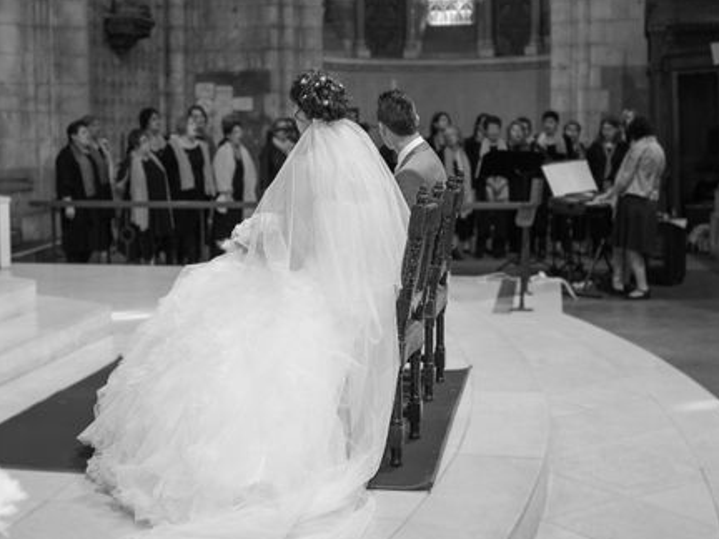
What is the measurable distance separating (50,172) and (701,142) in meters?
7.98

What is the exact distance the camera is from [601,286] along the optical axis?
11142mm

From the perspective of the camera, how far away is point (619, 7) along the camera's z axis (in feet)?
55.6

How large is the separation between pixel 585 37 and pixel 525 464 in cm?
1327

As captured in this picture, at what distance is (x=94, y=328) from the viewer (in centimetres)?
690

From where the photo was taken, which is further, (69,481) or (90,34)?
(90,34)

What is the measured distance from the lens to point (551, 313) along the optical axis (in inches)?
357

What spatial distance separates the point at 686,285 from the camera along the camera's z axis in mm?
11304

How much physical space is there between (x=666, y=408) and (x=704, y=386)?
1072mm

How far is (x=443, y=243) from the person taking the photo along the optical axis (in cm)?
535

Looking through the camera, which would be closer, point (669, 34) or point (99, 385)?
point (99, 385)

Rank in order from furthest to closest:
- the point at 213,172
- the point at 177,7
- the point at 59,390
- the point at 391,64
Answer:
1. the point at 391,64
2. the point at 177,7
3. the point at 213,172
4. the point at 59,390

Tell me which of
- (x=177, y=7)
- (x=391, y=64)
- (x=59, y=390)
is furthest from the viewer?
(x=391, y=64)

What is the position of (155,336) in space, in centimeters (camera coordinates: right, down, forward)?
(-77, 25, 453)

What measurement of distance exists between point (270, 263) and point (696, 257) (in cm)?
967

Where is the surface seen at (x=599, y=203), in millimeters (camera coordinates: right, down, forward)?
(2149, -589, 10725)

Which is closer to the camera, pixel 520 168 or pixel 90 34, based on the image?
pixel 520 168

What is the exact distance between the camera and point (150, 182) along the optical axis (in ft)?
37.4

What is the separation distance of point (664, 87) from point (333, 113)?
11.3 m

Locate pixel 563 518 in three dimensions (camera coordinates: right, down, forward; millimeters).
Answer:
(778, 948, 4629)

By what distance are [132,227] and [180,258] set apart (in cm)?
60

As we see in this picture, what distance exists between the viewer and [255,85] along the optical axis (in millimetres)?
18758

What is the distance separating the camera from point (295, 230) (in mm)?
4553
